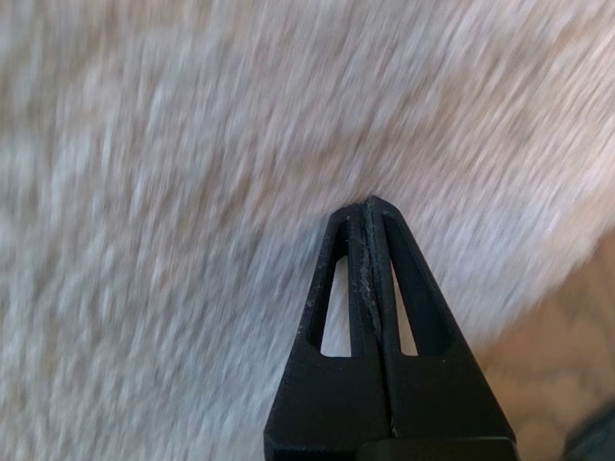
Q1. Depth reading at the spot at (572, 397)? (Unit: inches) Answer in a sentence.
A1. The camera's distance to the spot at (572, 397) comes out to 9.8 inches.

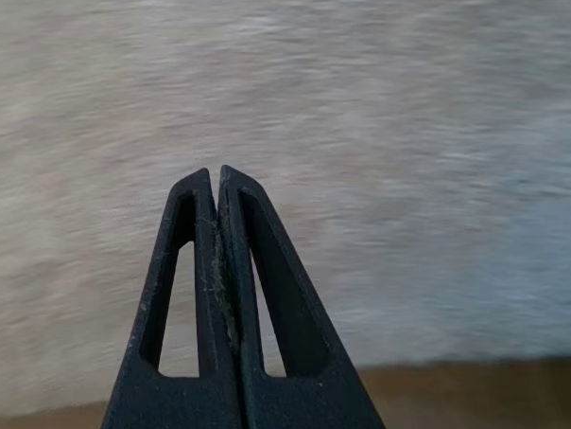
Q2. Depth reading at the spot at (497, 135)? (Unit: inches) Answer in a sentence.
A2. The camera's distance to the spot at (497, 135) comes out to 13.2 inches.

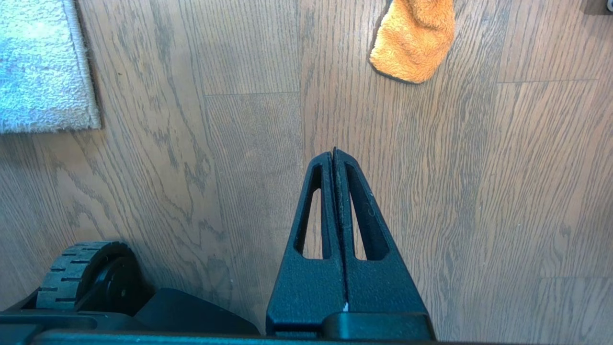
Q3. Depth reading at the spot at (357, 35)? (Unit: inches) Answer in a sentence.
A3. The camera's distance to the spot at (357, 35) comes out to 14.7 inches.

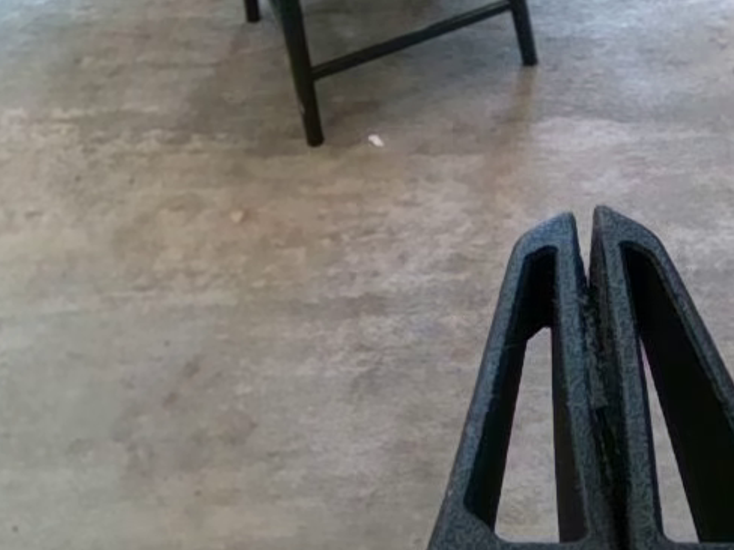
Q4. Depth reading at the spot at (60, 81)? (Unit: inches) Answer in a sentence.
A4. The camera's distance to the spot at (60, 81) comes out to 72.5 inches.

